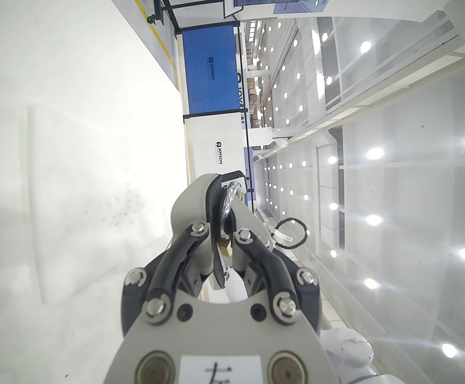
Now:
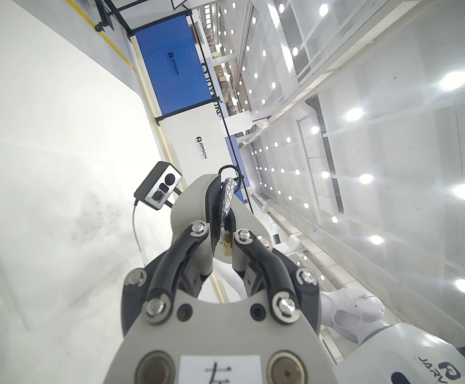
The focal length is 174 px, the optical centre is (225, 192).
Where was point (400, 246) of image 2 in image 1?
[394, 295]
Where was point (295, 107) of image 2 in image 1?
[317, 133]
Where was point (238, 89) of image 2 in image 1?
[265, 104]
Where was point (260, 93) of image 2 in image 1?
[286, 112]
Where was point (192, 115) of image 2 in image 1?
[217, 120]
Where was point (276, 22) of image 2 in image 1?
[317, 49]
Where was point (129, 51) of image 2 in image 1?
[173, 47]
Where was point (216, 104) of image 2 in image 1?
[243, 114]
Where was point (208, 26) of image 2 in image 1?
[250, 39]
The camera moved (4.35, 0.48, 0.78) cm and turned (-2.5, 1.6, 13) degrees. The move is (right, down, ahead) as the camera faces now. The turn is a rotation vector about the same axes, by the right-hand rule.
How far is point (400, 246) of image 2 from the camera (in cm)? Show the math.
In image 1: (394, 295)
Lens distortion: too large to triangulate
Estimated depth ≈ 320.8 cm
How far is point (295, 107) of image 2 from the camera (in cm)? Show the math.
In image 1: (317, 133)
Lens distortion: small
Without the rotation = (317, 133) rotated by (2.5, -1.6, -13) degrees = (296, 106)
Disparity in x = 296 - 295 = 1 px, too small to triangulate
Estimated depth ≈ 475.6 cm
